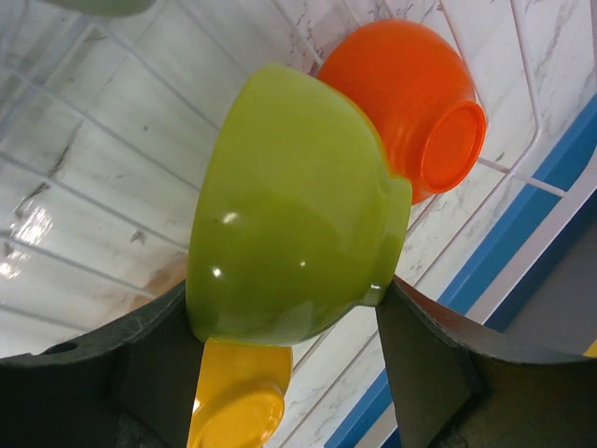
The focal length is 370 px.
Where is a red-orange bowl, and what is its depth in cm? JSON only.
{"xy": [401, 103], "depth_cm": 16.8}
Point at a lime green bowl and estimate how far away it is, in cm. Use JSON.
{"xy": [289, 215], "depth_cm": 9.7}
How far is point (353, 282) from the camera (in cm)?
10.9
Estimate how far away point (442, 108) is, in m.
0.169
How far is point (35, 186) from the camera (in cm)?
16.6
